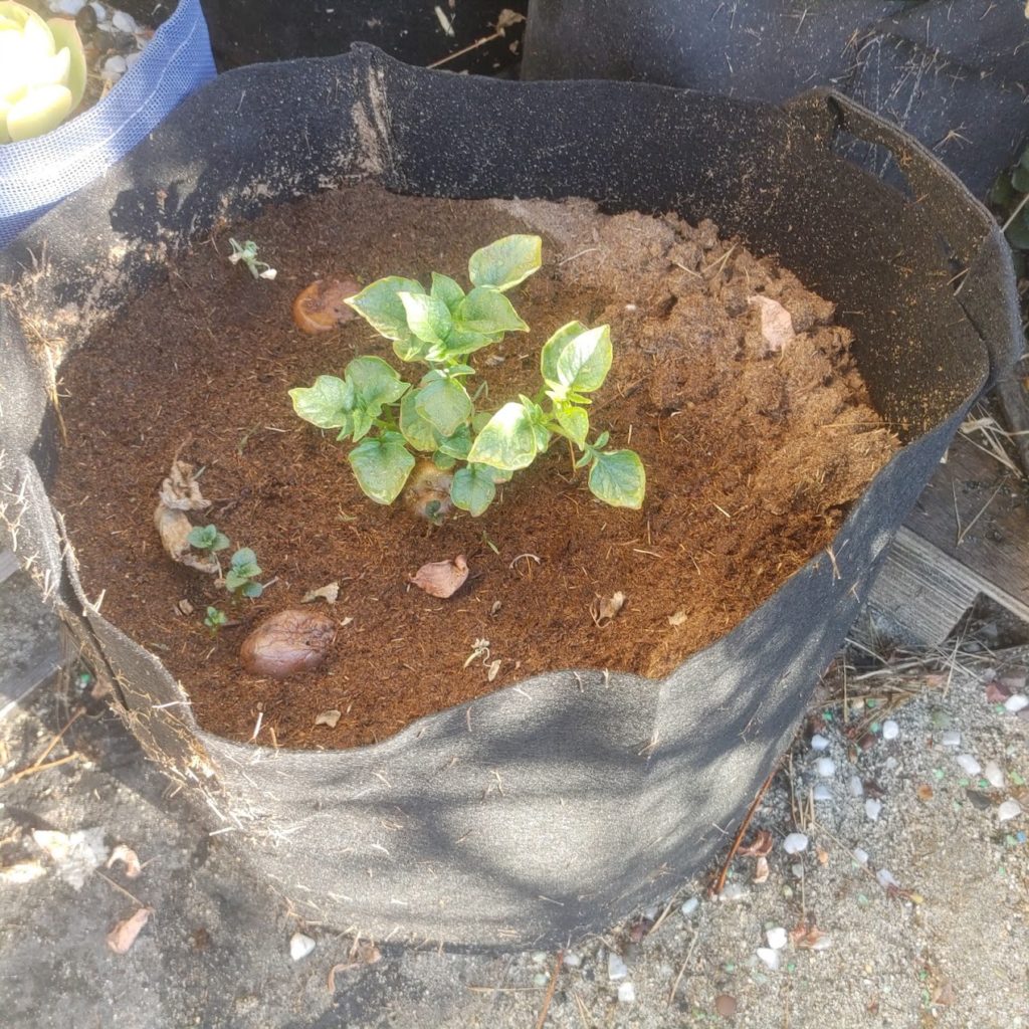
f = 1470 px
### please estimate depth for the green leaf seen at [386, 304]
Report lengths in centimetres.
73.0 centimetres

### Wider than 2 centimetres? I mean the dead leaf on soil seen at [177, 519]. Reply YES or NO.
YES

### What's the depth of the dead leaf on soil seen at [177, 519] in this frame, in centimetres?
78.7 centimetres

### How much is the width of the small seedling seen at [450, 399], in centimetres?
17.6 centimetres

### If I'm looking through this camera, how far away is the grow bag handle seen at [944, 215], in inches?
28.9 inches

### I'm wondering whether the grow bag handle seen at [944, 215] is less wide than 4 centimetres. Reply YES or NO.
YES

